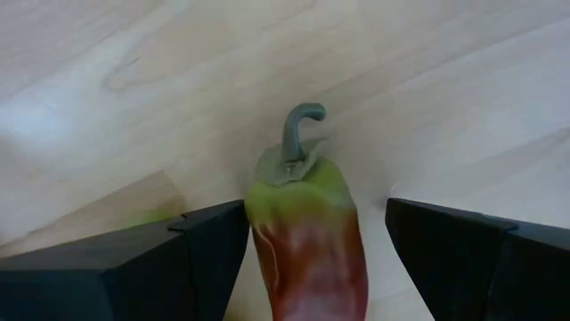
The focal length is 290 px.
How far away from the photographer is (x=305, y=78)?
9.7 cm

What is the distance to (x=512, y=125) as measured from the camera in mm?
101

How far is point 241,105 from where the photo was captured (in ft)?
0.33

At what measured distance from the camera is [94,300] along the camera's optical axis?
3.9 centimetres

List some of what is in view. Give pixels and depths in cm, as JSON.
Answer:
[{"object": "red chilli", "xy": [307, 245], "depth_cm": 8.1}]

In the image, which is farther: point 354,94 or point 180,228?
point 354,94

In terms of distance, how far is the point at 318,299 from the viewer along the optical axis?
0.276ft

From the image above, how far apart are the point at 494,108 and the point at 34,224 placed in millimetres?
190

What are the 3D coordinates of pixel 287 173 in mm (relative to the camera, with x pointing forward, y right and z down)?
(84, 0, 3)

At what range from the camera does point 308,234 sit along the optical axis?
0.263 feet

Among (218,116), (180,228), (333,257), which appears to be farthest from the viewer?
(218,116)

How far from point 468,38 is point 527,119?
3.7cm

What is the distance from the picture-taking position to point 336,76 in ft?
0.32

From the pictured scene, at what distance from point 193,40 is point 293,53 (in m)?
0.03

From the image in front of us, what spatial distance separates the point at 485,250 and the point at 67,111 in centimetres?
13.6

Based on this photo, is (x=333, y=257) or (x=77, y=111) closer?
(x=333, y=257)

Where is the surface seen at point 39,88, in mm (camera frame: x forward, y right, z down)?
(101, -88, -27)

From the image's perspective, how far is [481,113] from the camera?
0.327 ft
